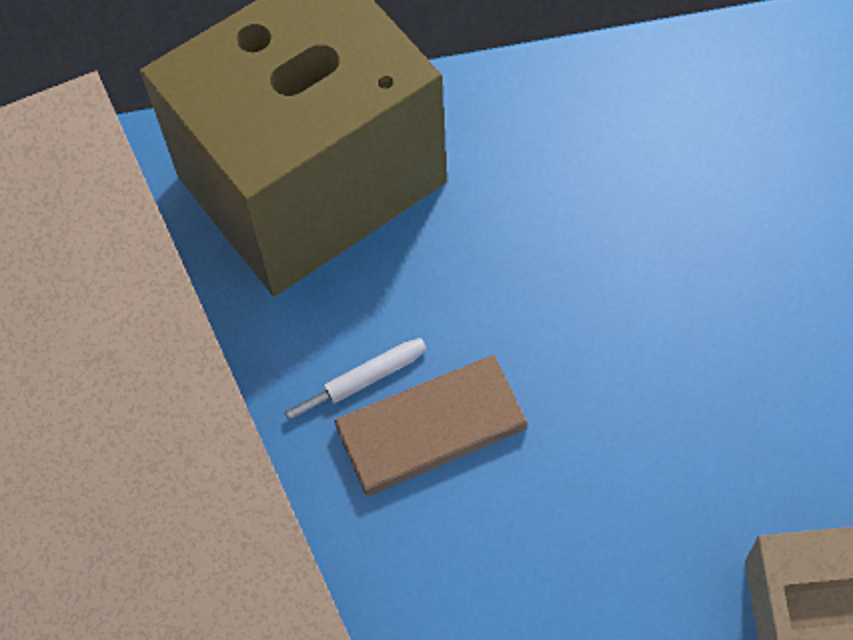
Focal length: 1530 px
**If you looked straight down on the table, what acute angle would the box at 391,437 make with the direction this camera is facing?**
71 degrees

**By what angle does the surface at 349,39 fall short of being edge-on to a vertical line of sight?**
90 degrees

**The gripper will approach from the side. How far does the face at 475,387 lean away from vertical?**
90 degrees

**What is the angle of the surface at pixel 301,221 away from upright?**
0 degrees

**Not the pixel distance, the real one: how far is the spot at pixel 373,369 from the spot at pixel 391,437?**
29 mm

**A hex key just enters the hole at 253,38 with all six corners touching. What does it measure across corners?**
13 mm

